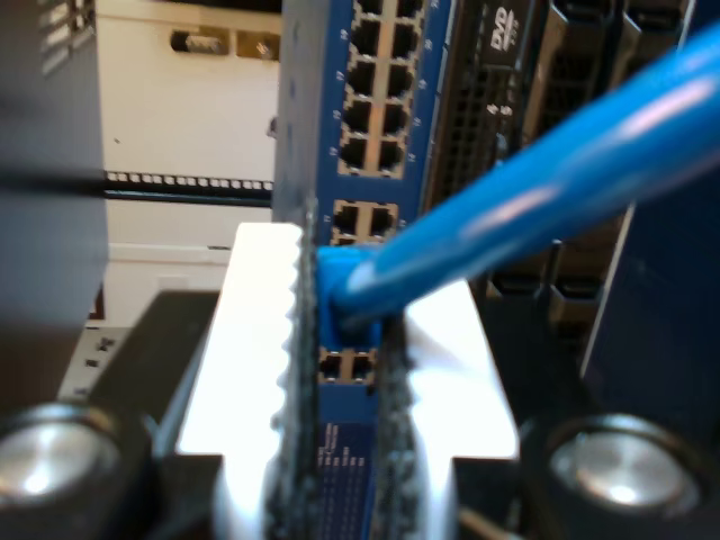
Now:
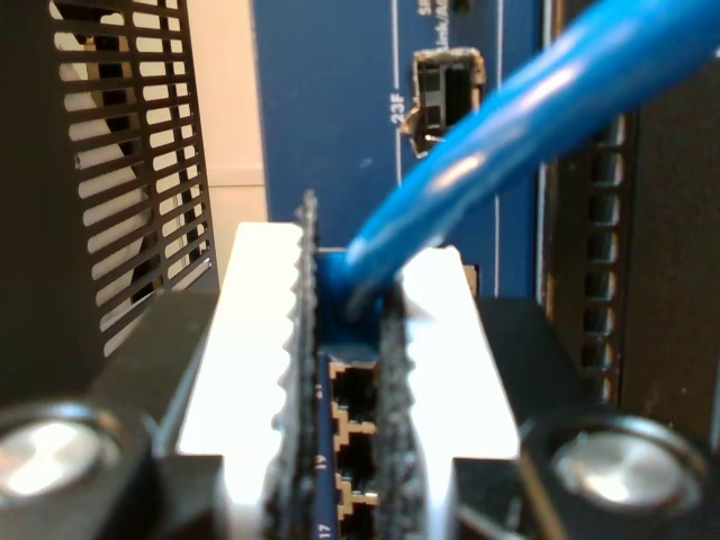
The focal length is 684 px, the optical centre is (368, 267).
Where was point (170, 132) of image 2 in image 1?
out of view
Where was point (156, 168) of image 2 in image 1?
out of view
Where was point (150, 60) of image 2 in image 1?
out of view
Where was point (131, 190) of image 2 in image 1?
out of view
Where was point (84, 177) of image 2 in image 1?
out of view
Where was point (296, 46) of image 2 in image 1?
out of view
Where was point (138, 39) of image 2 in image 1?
out of view
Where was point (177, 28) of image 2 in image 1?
out of view
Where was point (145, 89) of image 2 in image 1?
out of view
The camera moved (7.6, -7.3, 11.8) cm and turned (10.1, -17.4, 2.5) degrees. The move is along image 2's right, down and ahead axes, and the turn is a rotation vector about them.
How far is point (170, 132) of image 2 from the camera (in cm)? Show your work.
Same point in image 1: out of view, so can't triangulate
Depth by eye ≈ 45.7 cm
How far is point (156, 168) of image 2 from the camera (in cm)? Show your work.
Same point in image 1: out of view, so can't triangulate
Depth by eye ≈ 43.0 cm
